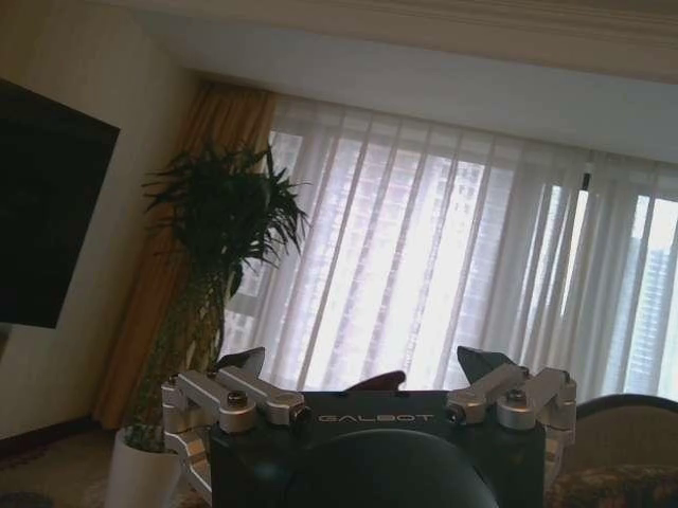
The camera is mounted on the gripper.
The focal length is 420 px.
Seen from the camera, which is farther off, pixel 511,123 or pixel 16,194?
Pixel 511,123
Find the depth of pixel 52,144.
5.6 feet
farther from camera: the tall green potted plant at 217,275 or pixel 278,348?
Pixel 278,348
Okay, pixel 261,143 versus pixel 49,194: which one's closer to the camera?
Pixel 49,194
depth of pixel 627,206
7.8 feet
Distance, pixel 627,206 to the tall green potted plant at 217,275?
7.5 feet
